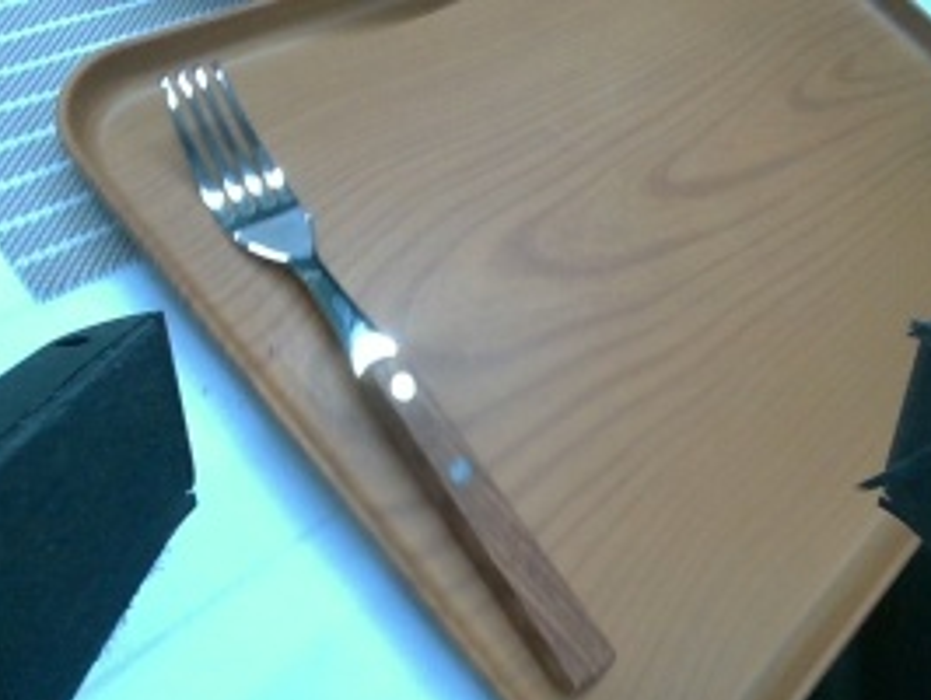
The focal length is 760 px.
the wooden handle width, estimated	17mm
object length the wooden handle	101mm
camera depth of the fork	224mm
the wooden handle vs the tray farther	the tray
